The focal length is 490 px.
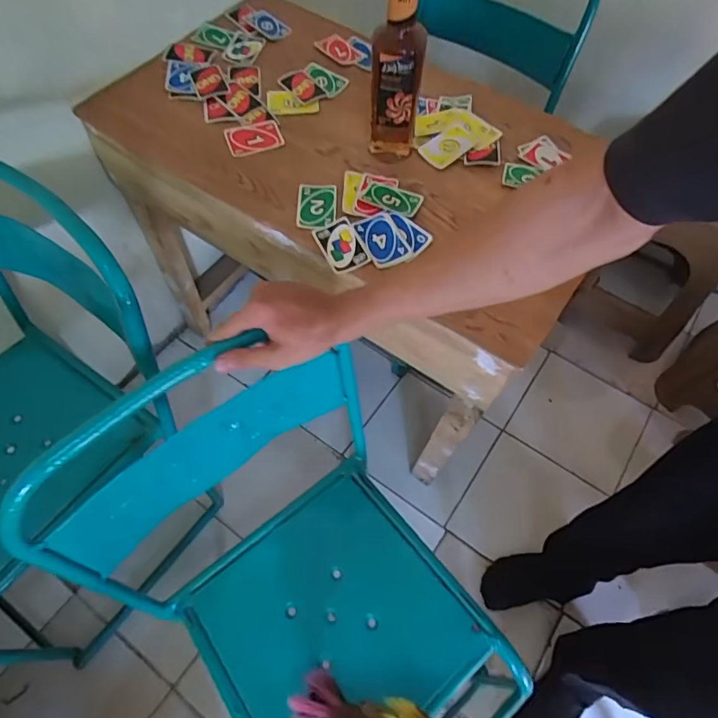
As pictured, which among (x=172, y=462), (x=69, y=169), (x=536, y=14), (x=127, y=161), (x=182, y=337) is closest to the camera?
(x=172, y=462)

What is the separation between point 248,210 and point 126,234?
0.469 m

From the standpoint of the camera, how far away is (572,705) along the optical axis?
965mm

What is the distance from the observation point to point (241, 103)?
78.8cm

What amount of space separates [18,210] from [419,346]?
0.650 meters

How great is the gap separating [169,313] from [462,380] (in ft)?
2.824

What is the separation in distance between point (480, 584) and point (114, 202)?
43.96 inches

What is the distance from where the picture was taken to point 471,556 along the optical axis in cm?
113.5

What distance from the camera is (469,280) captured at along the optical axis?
15.72 inches

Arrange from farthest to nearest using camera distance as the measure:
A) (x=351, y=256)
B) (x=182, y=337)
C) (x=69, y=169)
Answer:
(x=182, y=337)
(x=69, y=169)
(x=351, y=256)

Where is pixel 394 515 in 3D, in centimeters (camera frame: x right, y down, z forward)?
(5.4, 24.2, 76.0)

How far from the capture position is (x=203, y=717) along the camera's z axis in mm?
952

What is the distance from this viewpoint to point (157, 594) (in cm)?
99.7

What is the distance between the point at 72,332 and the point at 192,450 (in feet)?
2.792

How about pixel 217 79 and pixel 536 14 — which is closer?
pixel 217 79

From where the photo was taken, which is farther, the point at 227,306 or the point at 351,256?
the point at 227,306

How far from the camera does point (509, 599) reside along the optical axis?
3.511 feet

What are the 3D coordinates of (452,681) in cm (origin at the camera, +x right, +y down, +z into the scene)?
(12.4, 42.8, 65.1)

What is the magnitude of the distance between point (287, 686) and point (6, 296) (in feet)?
2.458

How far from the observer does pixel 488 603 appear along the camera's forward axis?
42.33 inches

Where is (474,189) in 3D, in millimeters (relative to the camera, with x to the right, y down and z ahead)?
(173, -253, 735)

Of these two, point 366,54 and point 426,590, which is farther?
point 366,54

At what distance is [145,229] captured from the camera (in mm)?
991
